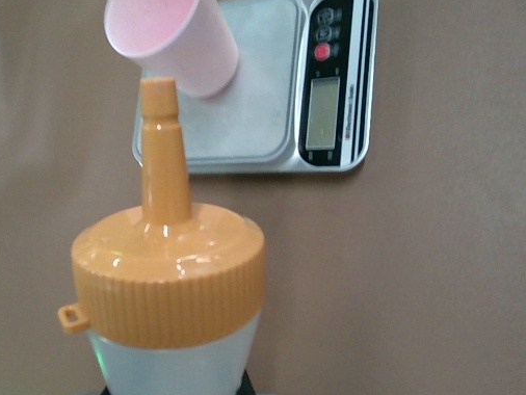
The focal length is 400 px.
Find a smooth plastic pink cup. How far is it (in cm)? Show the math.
Location: (165, 24)
Edges: (108, 38), (233, 38)
Size in pixels = 233 - 108 = 125 px
Real size ≈ 9.1 cm
Distance from the camera = focal length * real size / size in pixels = 400 * 9.1 / 125 = 29.1 cm
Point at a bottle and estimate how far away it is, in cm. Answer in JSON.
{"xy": [167, 271], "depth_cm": 8.5}
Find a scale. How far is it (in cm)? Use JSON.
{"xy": [292, 110], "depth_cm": 30.4}
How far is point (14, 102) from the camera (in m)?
0.51
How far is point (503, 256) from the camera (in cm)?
25.9
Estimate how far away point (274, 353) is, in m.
0.32
